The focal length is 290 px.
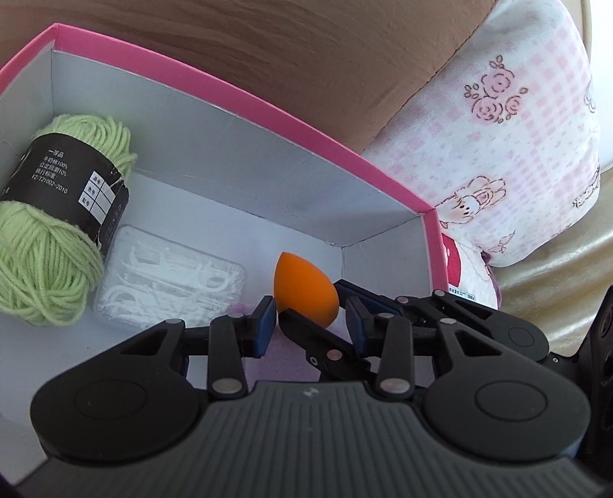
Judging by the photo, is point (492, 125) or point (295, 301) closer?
point (295, 301)

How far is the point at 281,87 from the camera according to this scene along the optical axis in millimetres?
183

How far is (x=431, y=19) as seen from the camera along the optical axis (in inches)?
6.16

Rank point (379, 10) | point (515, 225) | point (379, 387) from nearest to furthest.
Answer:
point (379, 387) → point (379, 10) → point (515, 225)

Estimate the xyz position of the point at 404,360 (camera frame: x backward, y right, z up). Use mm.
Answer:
(-71, 26, -34)

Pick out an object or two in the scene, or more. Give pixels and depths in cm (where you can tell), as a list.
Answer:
- pink box (238,96): 12.6 cm
- yarn (42,264)

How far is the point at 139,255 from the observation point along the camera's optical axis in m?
0.147

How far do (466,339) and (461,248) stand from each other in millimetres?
464

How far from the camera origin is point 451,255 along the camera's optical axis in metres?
0.441

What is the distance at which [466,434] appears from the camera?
0.040 meters

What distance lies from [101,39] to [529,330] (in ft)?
0.896

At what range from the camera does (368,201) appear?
20.4 cm

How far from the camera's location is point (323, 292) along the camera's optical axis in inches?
6.11

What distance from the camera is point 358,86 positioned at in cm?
19.9

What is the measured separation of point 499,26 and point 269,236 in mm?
331

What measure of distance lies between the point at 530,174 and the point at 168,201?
47.8 cm

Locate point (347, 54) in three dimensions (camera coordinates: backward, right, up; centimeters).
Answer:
(-17.2, 2.7, 12.8)

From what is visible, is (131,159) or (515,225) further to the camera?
(515,225)
